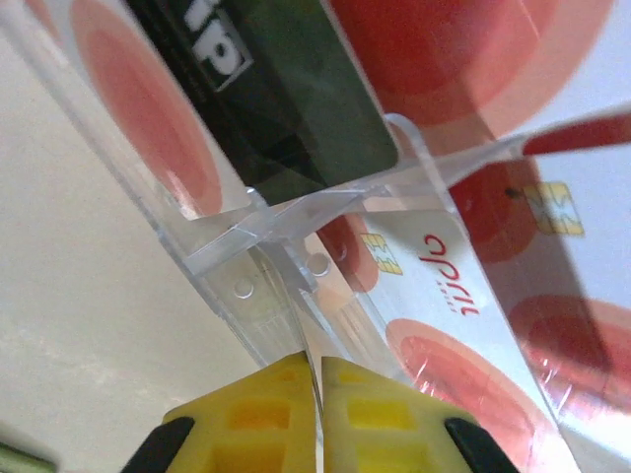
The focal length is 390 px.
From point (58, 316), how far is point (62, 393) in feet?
0.088

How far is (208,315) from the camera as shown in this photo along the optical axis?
132mm

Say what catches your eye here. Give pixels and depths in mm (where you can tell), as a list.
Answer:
- clear tray [232,281]
- credit cards [449,296]: 77 mm

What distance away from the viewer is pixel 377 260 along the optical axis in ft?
0.303

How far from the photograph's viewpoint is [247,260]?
0.129 m

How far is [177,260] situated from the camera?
125mm

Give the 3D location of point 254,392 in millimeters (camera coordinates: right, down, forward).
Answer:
(-11, 29, 73)

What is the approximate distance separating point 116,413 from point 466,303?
122 mm

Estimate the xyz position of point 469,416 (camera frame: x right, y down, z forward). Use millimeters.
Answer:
(26, 30, 65)

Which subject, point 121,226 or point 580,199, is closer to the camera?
point 580,199

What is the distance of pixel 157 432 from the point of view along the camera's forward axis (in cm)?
6.1

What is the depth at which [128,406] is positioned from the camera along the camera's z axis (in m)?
0.132

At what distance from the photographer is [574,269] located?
7.4cm

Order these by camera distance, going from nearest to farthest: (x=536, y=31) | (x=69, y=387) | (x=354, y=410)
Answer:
1. (x=536, y=31)
2. (x=354, y=410)
3. (x=69, y=387)

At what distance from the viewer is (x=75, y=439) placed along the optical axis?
0.426 ft

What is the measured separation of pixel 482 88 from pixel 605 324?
5.5 centimetres

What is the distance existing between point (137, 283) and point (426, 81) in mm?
106

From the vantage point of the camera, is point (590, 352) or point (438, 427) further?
point (590, 352)
